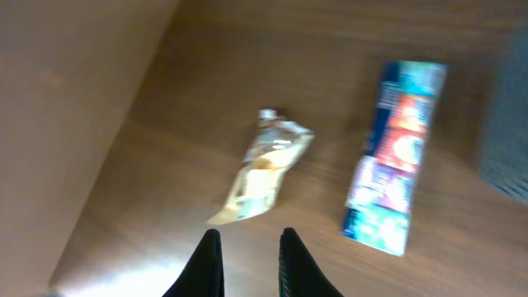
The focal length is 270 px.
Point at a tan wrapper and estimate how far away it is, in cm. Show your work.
Location: (281, 143)
Edge pixels: (241, 219), (288, 121)
Size in pixels = sqrt((288 - 241)^2 + (219 - 121)^2) = 109 px
True size ≈ 16.7 cm
Distance = focal length * true size / size in pixels = 270 * 16.7 / 109 = 41.4 cm
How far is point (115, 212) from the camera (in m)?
0.552
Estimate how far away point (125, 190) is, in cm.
55.8
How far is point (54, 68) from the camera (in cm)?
46.2
